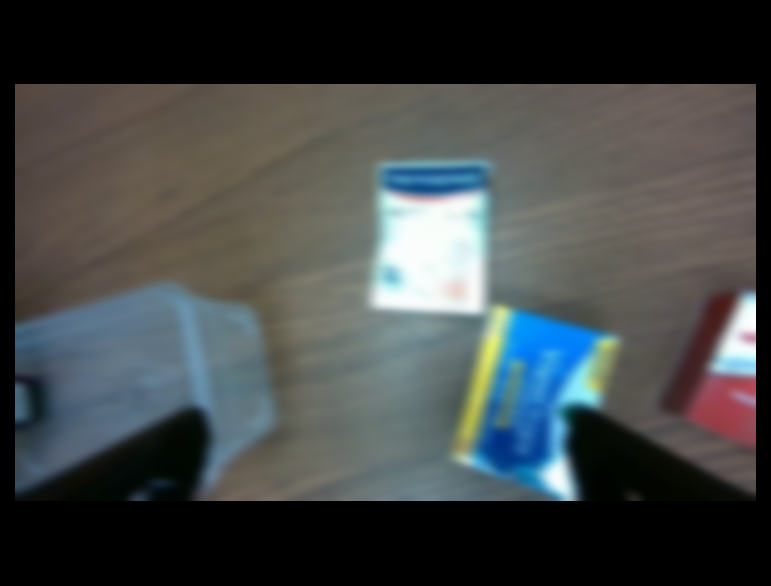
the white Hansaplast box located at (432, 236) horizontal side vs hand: right
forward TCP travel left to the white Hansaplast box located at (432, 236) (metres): 0.179
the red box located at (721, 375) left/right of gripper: right
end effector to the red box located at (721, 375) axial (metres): 0.113
